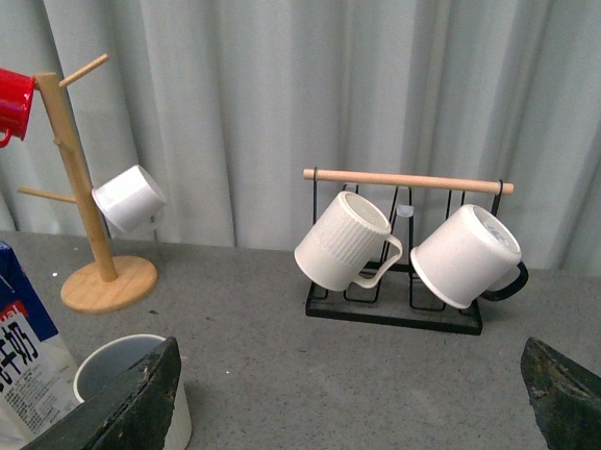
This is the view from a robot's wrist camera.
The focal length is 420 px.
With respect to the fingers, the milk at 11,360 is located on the left.
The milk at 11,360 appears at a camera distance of 11.8 inches.
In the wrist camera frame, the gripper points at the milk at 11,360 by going down.
